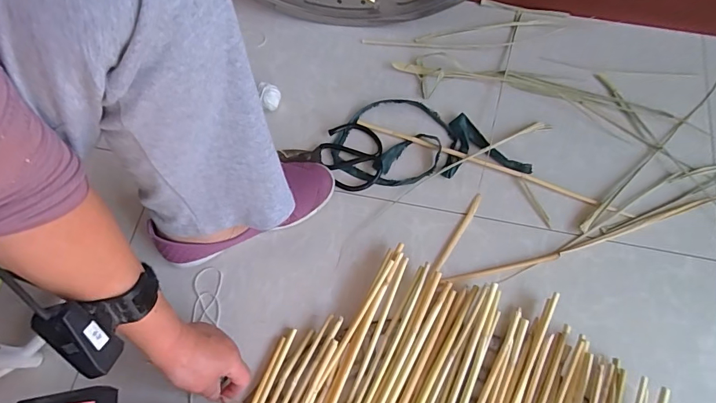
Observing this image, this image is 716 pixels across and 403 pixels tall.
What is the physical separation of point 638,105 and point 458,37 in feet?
0.941

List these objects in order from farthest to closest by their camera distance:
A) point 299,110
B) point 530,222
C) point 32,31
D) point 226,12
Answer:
point 299,110 → point 530,222 → point 226,12 → point 32,31

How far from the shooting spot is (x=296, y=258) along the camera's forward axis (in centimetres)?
56.9

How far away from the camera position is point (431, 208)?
1.924 ft

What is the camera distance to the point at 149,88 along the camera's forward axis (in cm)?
27.5

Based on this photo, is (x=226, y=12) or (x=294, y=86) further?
(x=294, y=86)

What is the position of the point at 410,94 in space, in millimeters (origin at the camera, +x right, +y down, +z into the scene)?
(81, -166, 643)

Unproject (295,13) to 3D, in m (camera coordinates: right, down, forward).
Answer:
(-0.103, -0.308, 0.677)

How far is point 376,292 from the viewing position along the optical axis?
0.523 metres

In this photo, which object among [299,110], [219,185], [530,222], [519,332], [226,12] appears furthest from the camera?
[299,110]

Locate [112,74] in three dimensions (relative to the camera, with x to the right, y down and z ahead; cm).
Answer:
(-15.4, -7.9, 25.9)

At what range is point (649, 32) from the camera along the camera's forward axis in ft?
2.145

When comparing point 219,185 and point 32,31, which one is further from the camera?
point 219,185

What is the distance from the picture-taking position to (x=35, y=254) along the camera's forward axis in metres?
0.302

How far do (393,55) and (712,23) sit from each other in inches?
19.09

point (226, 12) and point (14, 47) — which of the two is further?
point (226, 12)

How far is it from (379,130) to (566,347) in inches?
14.85

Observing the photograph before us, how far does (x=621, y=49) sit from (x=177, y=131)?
2.193 feet

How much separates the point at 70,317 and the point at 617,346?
0.588 m

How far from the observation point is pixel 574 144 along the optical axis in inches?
23.86

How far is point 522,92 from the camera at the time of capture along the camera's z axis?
635mm

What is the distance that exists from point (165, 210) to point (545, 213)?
1.579 feet

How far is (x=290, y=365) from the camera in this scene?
1.687 ft
